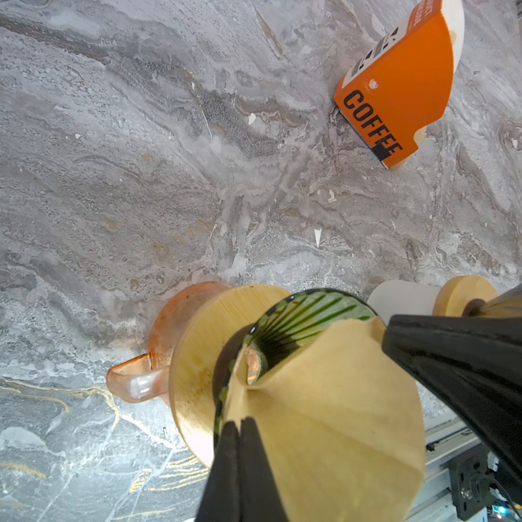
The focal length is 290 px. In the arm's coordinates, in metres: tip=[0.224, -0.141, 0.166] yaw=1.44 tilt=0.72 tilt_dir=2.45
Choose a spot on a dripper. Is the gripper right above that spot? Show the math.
Dripper: at (309, 316)
Going straight down, the gripper lands at: (187, 391)
Offset right in the picture ~ 0.044 m
Offset up in the picture ~ 0.035 m
Picture right, in the arm's axes = (cos(yaw), sin(yaw)) = (cos(1.44), sin(1.44)) = (0.130, 0.991)
Picture up, in the arm's axes = (-sin(yaw), cos(yaw)) = (-0.991, 0.130)
Move = offset right * picture right + offset up * picture up = 0.044 * (0.130, 0.991) + 0.035 * (-0.991, 0.130) = (-0.029, 0.048) m
Goal = tip + move = (0.224, -0.141) + (-0.029, 0.048) = (0.195, -0.093) m
Length of the move = sqrt((-0.029)**2 + 0.048**2) = 0.056 m
Lined up (within 0.02 m)? 0.056 >= 0.02, so no
